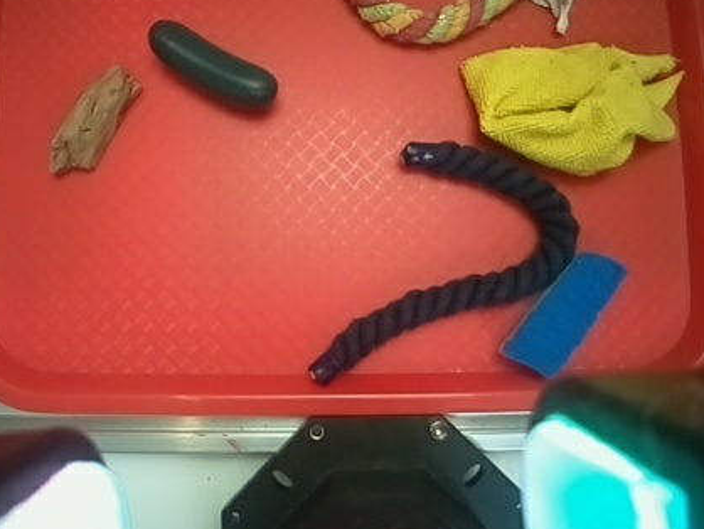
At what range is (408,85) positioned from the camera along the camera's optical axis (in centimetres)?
30.3

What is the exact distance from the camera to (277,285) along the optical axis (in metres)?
0.29

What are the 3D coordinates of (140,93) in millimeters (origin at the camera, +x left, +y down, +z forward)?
(115, -93, 295)

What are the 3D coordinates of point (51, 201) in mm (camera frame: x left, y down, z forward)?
(162, -34, 291)

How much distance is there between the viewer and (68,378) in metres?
0.28

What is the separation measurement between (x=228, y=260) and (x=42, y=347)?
11.0cm

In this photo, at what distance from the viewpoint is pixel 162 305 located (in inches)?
11.41

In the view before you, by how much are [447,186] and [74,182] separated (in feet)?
0.66

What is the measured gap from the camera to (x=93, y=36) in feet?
0.97

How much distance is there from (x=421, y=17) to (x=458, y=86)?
4.2 centimetres

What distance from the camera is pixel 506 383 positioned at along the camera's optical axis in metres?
0.29

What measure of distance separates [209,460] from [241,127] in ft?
0.59

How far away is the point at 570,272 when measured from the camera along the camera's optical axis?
0.955 ft

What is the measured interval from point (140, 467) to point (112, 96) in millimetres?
199

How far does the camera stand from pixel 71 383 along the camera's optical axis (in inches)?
10.96

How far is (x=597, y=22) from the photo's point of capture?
0.31 m

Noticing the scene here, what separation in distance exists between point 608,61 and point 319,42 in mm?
157

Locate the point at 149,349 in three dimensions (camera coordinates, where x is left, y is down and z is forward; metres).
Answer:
(0.107, 0.045, 0.288)
